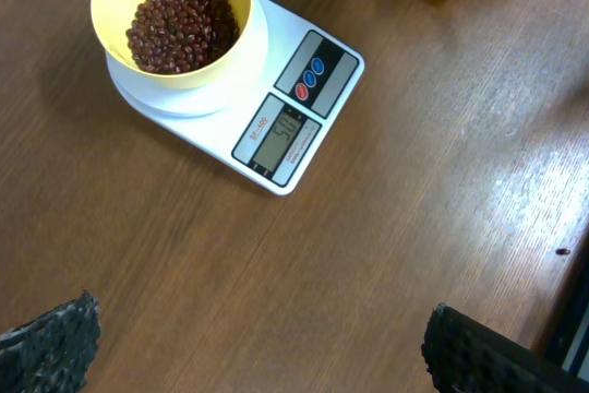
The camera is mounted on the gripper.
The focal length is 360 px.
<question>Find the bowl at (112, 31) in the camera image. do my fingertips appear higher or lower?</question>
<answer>Lower.</answer>
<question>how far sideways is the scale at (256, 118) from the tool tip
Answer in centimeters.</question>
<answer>Left by 0.9 cm.</answer>
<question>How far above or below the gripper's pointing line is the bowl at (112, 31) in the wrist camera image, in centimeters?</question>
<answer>Up by 6.8 cm.</answer>
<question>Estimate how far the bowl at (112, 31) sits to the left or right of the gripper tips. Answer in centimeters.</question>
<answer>Left by 12.0 cm.</answer>
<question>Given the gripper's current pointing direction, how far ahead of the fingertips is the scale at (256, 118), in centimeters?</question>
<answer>23.9 cm.</answer>
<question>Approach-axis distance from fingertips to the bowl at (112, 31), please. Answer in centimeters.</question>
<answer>23.2 cm.</answer>
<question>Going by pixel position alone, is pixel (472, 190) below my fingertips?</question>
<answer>No.</answer>
